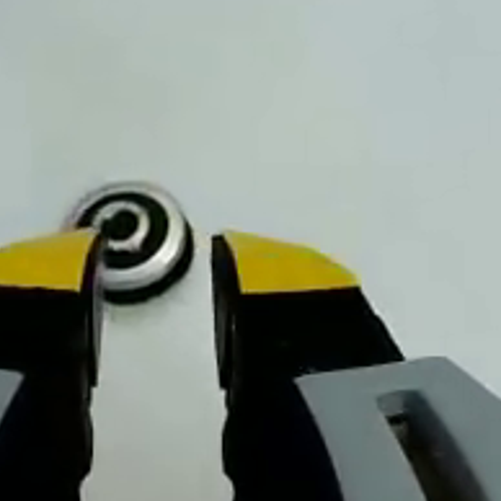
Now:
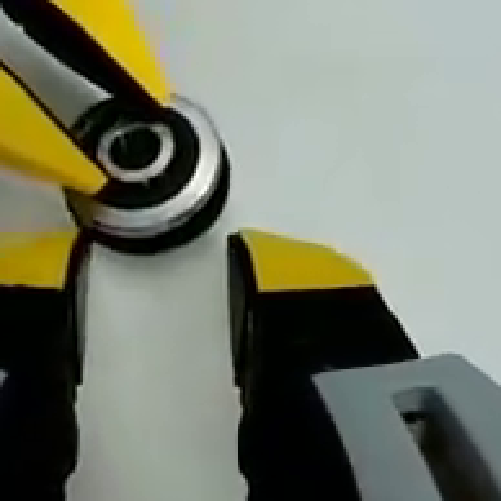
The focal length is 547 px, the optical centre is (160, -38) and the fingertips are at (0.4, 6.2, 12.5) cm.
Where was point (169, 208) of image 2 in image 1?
[148, 267]
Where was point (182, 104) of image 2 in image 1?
[154, 191]
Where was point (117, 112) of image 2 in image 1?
[104, 199]
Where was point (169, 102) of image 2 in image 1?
[144, 188]
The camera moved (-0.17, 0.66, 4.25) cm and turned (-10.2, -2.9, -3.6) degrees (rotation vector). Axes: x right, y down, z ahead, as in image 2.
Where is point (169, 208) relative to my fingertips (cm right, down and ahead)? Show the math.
Match in image 1: (148, 267)
Lens distortion: too large to triangulate
Depth by eye ≈ 11.8 cm
Right of the camera ≈ 0.2 cm
Down from the camera ≈ 5.7 cm
From the fingertips = (right, down, depth) - fingertips = (0.2, 5.7, 11.8) - (0.4, 6.2, 12.5) = (-0.2, -0.5, -0.7) cm
Would closing now pinch that exact spot? yes
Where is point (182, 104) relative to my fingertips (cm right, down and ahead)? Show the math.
Match in image 1: (154, 191)
Lens distortion: too large to triangulate
Depth by eye ≈ 14.0 cm
Right of the camera = (x - centre x) · depth / focal length = (182 - 160) · 14.0 / 547 = 0.6 cm
Down from the camera = (y - centre y) · depth / focal length = (104 - (-38)) · 14.0 / 547 = 3.6 cm
From the fingertips = (right, down, depth) - fingertips = (0.6, 3.6, 14.0) - (0.4, 6.2, 12.5) = (0.2, -2.6, 1.5) cm
Would closing now pinch that exact spot? no
